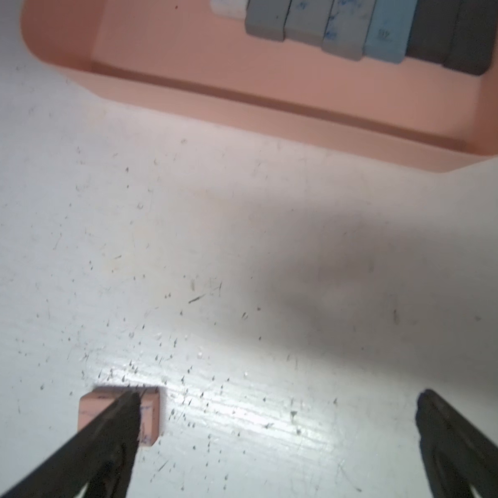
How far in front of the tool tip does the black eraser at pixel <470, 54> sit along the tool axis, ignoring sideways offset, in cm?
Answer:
13.6
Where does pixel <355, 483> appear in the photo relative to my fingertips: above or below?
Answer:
below
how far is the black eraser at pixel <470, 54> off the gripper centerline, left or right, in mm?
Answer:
right by 114
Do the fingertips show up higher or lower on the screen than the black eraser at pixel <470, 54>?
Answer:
lower
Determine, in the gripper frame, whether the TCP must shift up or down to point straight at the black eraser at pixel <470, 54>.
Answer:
up
